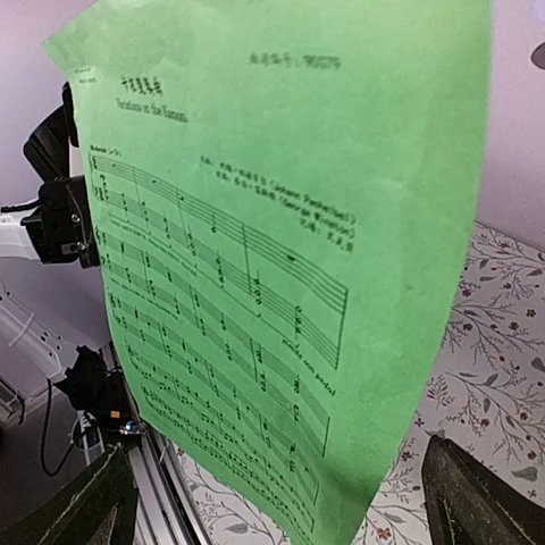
| left-right and up-down from the gripper's centerline to the green page at (253, 233) | 0.007 m left and 0.052 m up. |
| fingers to the green page at (253, 233) forward along the gripper's axis | 0.034 m. |
